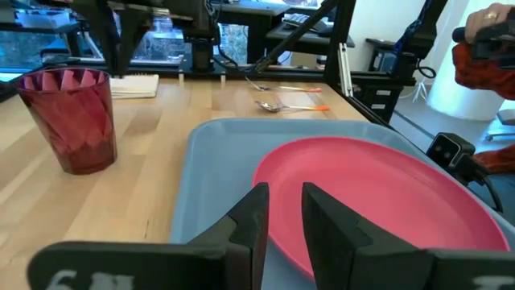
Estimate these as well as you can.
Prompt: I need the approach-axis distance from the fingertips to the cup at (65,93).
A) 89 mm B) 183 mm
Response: B) 183 mm

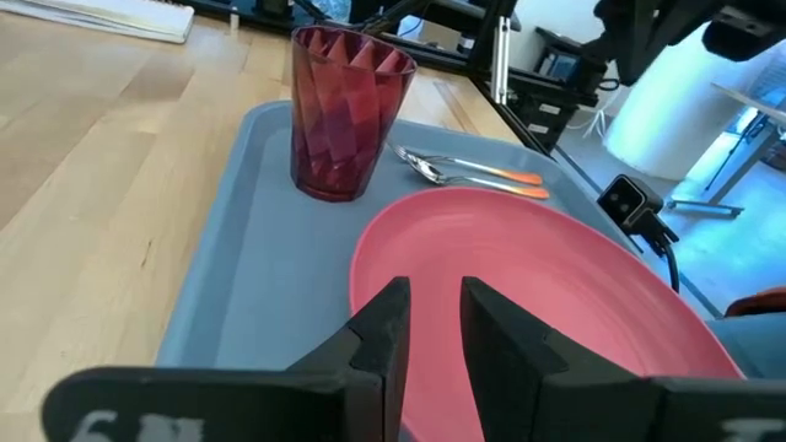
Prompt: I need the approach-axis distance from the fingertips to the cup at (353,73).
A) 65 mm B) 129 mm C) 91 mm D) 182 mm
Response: D) 182 mm

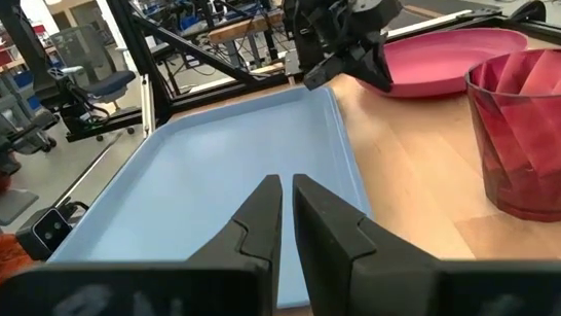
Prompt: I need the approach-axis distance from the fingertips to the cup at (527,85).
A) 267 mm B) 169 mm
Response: B) 169 mm

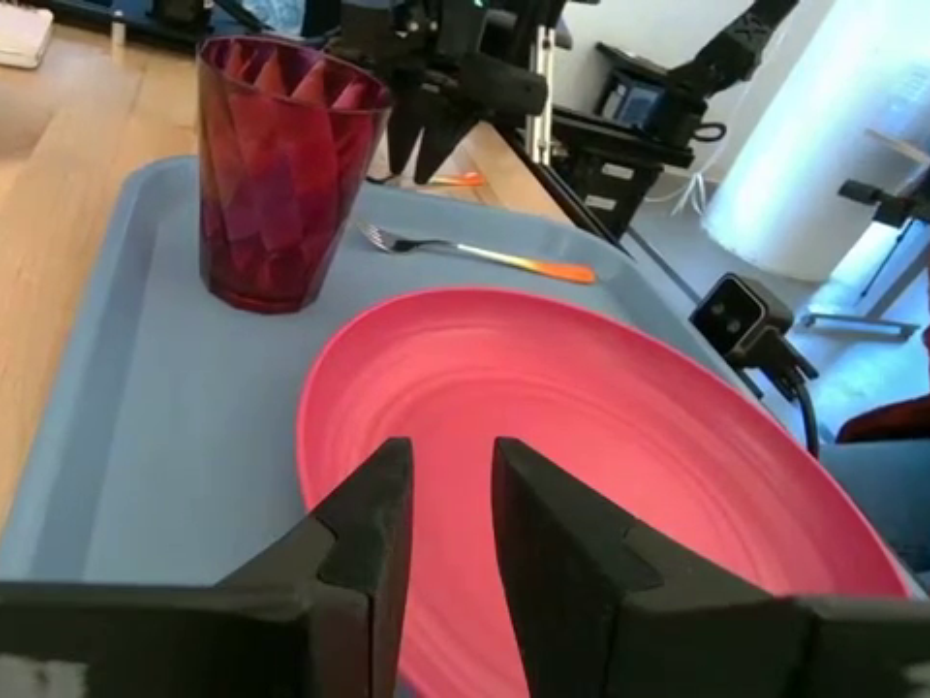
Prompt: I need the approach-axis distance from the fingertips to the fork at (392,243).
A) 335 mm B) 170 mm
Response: A) 335 mm

